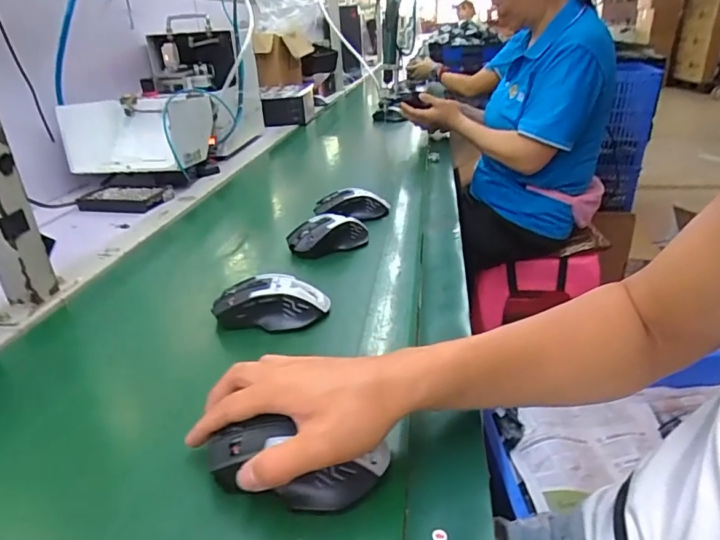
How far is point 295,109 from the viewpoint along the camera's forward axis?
149.8cm

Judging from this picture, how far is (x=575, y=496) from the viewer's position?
716mm

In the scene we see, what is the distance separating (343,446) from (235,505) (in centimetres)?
8.6

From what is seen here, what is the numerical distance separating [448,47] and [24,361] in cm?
247.7

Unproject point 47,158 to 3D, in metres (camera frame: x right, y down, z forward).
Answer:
(-0.560, -0.200, 0.886)

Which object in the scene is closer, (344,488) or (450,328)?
(344,488)

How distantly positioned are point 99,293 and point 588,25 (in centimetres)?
98.3

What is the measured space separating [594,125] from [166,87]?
37.19 inches

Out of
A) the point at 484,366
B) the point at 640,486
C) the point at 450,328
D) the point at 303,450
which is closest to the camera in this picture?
the point at 303,450

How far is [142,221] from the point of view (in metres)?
0.802

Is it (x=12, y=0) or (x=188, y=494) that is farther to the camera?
(x=12, y=0)

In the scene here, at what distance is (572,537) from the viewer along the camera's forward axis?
0.439 meters

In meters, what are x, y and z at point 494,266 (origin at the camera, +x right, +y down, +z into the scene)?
(0.325, -0.010, 1.195)

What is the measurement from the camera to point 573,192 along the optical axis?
115.2cm

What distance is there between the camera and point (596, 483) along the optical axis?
2.460ft

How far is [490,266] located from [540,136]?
31.9 cm

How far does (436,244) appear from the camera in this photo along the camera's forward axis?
66.8cm

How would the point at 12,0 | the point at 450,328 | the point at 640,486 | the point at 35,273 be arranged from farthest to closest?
the point at 12,0 > the point at 35,273 > the point at 450,328 > the point at 640,486

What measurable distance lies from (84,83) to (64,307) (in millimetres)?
935

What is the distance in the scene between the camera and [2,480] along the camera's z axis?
36.8 cm

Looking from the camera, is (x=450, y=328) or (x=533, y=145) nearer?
(x=450, y=328)

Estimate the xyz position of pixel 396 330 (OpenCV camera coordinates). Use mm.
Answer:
(35, 59, 483)

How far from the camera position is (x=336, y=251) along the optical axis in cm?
65.1
